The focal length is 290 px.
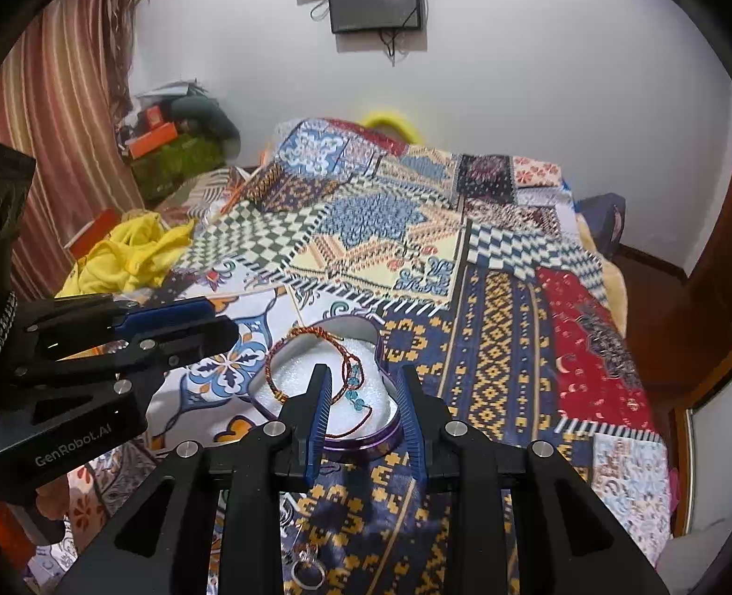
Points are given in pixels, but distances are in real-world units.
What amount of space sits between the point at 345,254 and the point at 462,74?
3.950 feet

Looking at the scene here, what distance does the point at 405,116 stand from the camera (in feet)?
3.797

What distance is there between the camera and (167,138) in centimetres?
107.0

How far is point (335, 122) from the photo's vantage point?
2.038 feet

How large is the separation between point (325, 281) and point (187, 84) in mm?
1719

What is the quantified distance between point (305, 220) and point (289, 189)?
211mm

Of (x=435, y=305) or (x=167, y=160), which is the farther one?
(x=167, y=160)

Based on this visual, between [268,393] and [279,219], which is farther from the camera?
[279,219]

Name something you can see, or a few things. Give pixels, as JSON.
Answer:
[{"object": "silver ring", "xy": [307, 567]}]

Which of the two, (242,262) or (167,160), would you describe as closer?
(242,262)

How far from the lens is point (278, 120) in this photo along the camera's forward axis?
131.9 cm

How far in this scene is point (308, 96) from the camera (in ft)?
3.886

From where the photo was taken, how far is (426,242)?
0.972ft

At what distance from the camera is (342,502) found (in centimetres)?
14.0

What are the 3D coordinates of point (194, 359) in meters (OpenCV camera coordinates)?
(-0.076, 0.027, 0.110)

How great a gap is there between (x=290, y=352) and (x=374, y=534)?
134 millimetres

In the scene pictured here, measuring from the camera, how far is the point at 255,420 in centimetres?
18.6

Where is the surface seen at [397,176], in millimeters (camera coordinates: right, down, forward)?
(63, -242, 542)
